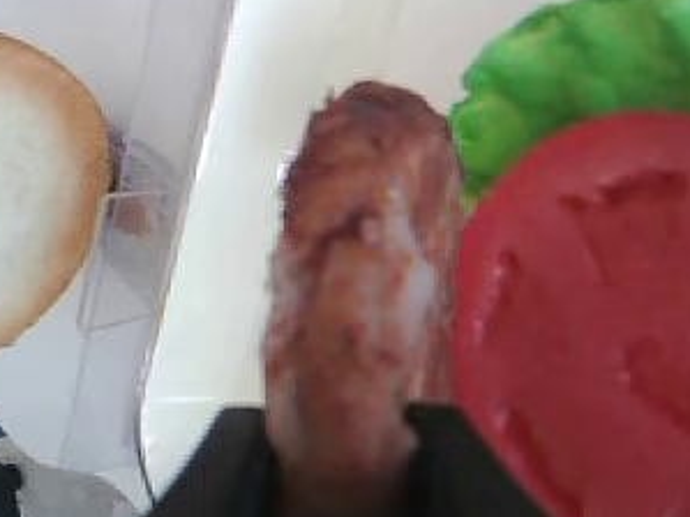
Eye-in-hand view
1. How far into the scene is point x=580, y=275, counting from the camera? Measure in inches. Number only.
7.2
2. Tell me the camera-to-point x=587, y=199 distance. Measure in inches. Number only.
7.1
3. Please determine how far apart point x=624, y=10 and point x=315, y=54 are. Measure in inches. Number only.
3.8
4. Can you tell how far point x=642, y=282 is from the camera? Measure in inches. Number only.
6.9
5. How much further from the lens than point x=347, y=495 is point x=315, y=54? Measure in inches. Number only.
6.2
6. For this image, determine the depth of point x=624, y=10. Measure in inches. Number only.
7.1
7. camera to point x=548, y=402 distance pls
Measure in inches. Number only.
7.5
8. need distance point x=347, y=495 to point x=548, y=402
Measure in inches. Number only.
3.6
